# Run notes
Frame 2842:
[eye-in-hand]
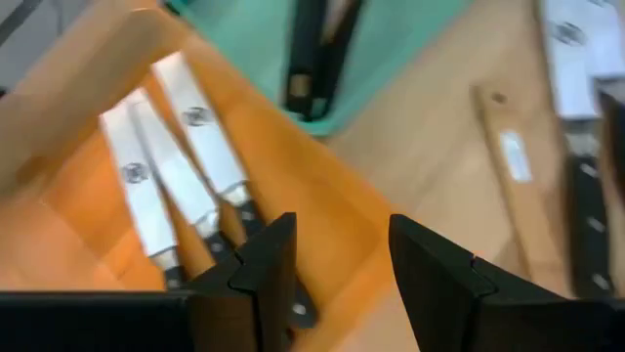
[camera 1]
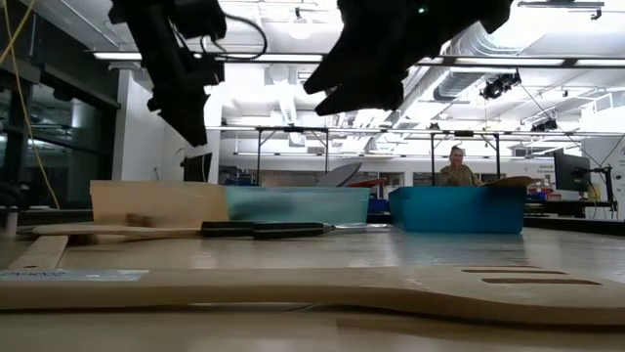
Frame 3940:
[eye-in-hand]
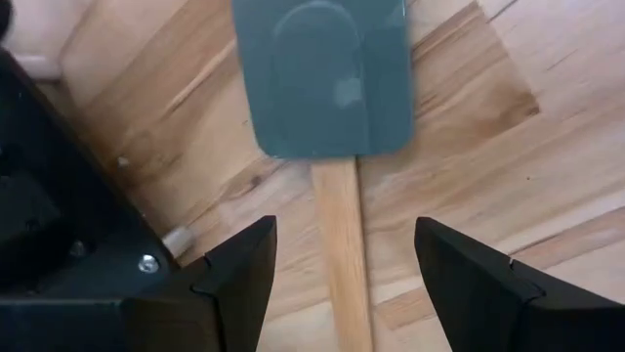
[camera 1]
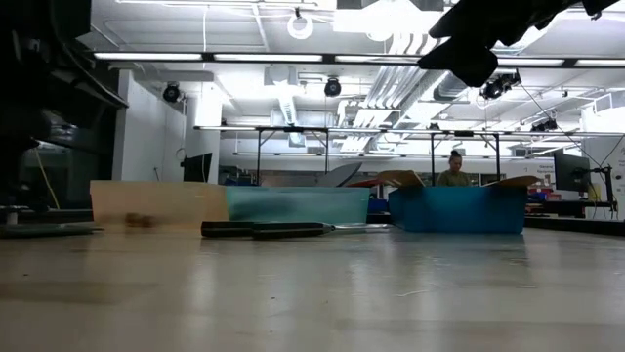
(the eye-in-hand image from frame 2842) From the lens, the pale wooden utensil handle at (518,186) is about 228 mm away.
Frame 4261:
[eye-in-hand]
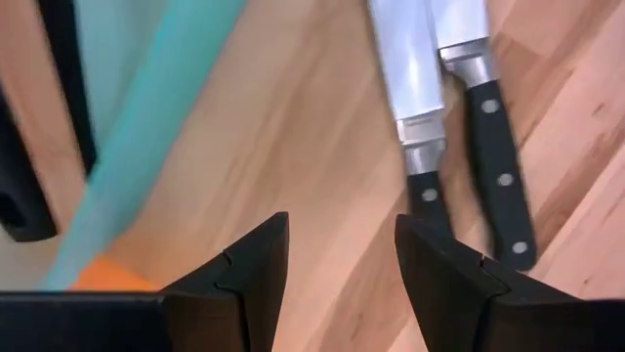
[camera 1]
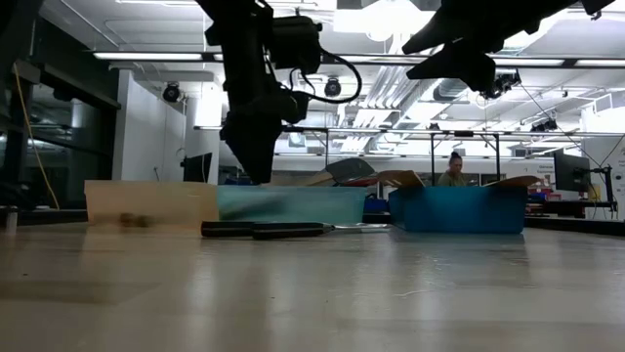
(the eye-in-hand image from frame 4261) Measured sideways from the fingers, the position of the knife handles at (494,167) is 76 mm right.
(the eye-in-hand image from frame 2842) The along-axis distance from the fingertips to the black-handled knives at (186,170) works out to 136 mm.
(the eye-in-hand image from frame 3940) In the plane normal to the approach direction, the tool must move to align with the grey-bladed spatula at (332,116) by 3 mm left and 36 mm up.
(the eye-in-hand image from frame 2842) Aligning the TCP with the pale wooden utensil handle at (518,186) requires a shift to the right.
